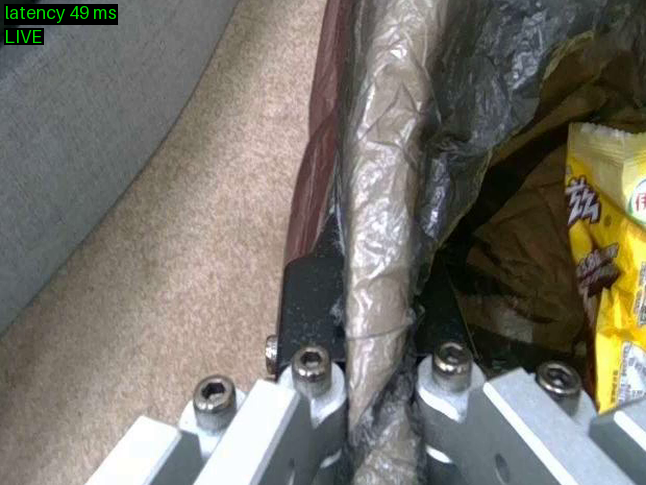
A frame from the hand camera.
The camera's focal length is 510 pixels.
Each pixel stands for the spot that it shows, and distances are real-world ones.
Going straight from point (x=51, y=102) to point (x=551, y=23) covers 45.6 cm.
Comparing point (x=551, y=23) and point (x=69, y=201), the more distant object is point (x=69, y=201).
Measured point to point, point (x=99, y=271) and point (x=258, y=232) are 17.5 cm apart.
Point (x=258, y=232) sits 55.4 cm from the camera.
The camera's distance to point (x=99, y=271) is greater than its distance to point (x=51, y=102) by 8.4 cm.
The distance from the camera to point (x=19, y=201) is 47.4 cm.
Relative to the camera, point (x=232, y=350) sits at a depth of 50.1 cm.
